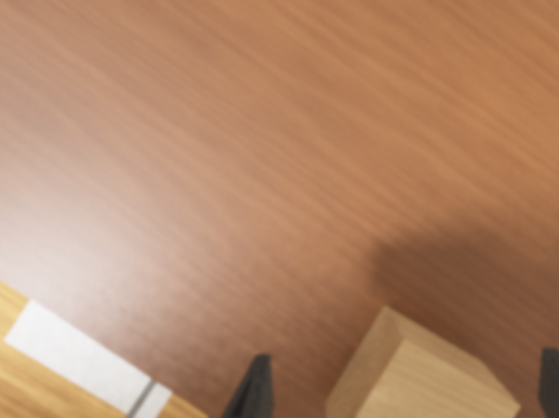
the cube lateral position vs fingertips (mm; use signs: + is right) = 7
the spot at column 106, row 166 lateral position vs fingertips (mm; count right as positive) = -105
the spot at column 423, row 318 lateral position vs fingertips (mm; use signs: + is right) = 14
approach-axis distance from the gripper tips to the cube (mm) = 26
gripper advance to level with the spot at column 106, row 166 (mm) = 81
